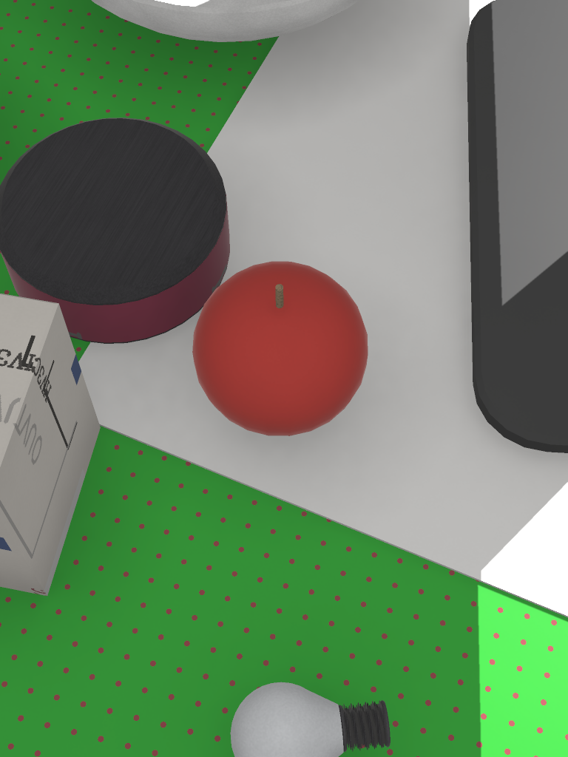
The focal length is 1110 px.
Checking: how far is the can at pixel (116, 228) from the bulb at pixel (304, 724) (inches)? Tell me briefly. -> 7.2 in
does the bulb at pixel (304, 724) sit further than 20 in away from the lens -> No.
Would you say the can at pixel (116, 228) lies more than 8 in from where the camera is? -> Yes.
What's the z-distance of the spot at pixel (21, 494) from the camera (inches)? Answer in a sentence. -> Its depth is about 12.6 in.
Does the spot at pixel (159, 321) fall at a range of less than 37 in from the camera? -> Yes.
